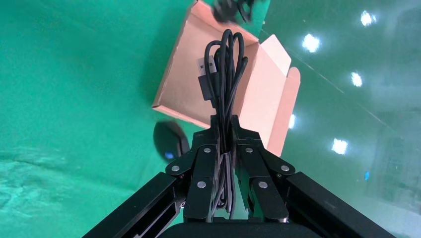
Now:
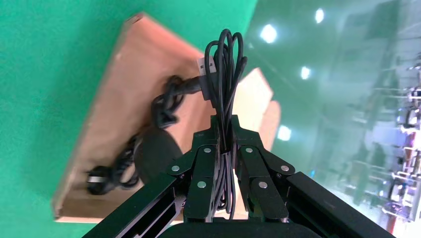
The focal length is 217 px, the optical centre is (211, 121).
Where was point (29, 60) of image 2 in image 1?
[147, 37]
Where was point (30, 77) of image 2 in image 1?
[147, 45]
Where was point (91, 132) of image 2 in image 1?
[174, 78]
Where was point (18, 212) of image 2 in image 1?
[140, 118]
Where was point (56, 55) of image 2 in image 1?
[158, 34]
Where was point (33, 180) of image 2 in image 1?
[146, 101]
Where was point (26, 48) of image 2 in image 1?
[146, 30]
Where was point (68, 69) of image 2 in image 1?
[163, 41]
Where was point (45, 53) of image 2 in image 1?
[154, 33]
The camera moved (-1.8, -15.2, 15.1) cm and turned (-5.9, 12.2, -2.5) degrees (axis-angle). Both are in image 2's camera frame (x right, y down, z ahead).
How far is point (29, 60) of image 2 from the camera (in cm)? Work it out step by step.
In image 1: (147, 37)
Lens distortion: small
Without the rotation = (147, 37) rotated by (5.9, -12.2, 2.5) degrees = (93, -4)
Shift in x = 93 − 29 = 64 px
Pixels from centre = 93 − 211 = -118 px
Depth = (focal length × move right − pixels from centre × move ahead) / shift = (217 × (-1.8) − (-118) × 15.1) / 64 = (-390.6 − (-1781.8)) / 64 = 1391.2 / 64 = 21.7 cm
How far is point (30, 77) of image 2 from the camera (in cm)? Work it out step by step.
In image 1: (147, 45)
Lens distortion: small
Without the rotation = (147, 45) rotated by (5.9, -12.2, 2.5) degrees = (93, 6)
Shift in y = 6 − 77 = -71 px
Pixels from centre = 6 − 121 = -115 px
Depth = (focal length × move down − pixels from centre × move ahead) / shift = (217 × (-15.2) − (-115) × 15.1) / (-71) = (-3298.4 − (-1736.5)) / (-71) = -1561.9 / (-71) = 22.0 cm
